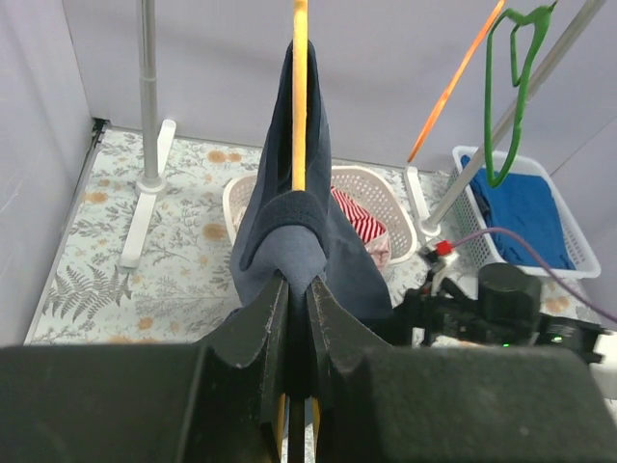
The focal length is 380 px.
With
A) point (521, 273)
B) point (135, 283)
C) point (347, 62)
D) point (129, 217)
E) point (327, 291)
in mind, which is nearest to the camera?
point (327, 291)

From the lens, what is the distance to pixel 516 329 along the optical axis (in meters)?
0.464

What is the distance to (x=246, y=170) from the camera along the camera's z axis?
83.8cm

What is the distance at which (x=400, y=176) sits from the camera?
95.9 centimetres

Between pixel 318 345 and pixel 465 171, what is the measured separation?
0.704m

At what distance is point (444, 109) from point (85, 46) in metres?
0.754

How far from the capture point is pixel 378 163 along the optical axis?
0.985 metres

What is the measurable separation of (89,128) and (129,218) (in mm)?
261

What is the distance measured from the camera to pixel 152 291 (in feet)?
2.068

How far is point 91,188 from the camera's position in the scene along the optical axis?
0.713 m

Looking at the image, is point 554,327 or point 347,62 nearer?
point 554,327

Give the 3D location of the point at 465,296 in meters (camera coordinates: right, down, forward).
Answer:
(0.232, 0.087, 0.531)

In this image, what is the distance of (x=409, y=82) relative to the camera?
80.1cm

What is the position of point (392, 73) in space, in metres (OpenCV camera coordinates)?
(0.191, -0.336, 0.783)

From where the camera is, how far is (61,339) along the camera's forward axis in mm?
555

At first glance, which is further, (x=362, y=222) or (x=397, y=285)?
(x=397, y=285)

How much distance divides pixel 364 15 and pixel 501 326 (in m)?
0.575
